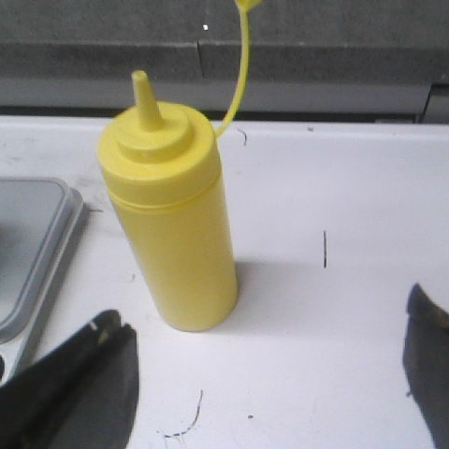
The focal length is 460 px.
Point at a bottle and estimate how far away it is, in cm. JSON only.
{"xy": [158, 154], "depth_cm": 21.6}
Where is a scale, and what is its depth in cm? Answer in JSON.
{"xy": [27, 219], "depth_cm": 36.5}
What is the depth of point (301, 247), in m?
0.384
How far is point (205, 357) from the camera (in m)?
0.324
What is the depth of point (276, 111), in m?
0.486
